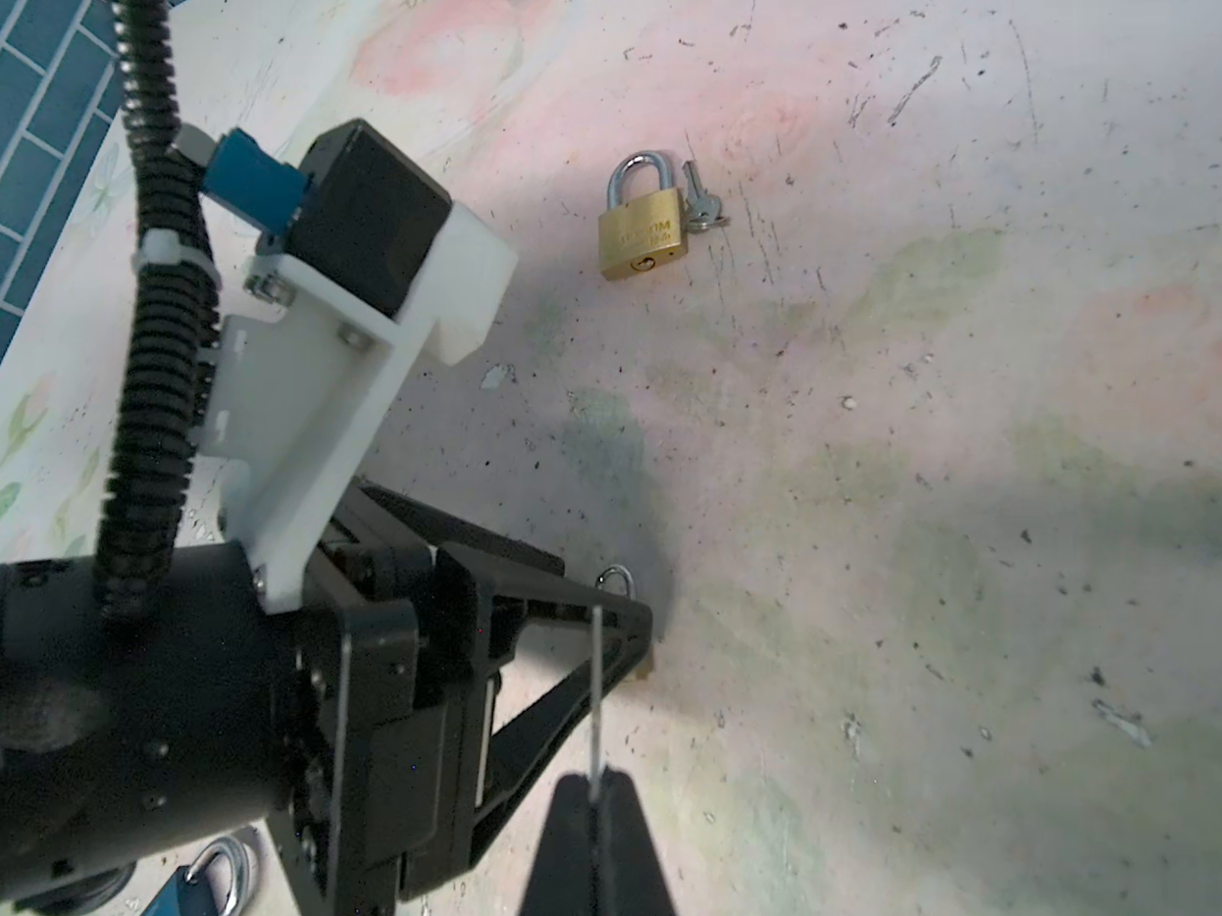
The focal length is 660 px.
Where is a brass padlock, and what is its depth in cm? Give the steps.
Location: (639, 227)
Opposite edges: (600, 218), (684, 210)
Span in pixels = √((684 - 600)² + (218 - 210)²) = 84 px
Physical span ≈ 3.5 cm
Depth = focal length × physical span / span in pixels = 660 × 3.5 / 84 = 27.5 cm
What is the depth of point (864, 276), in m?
0.220
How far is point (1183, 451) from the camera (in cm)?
16.4
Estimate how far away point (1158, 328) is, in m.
0.175
